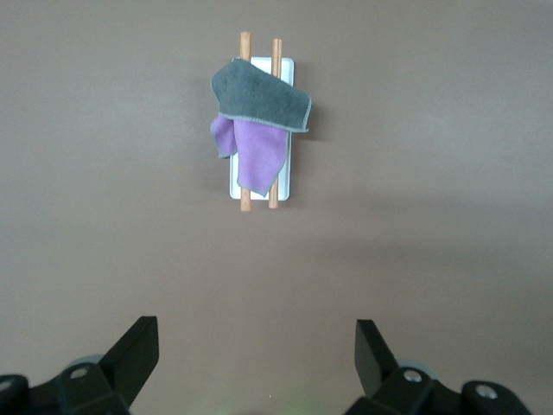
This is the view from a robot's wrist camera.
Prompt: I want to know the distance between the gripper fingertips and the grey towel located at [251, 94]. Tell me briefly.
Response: Something like 361 mm.

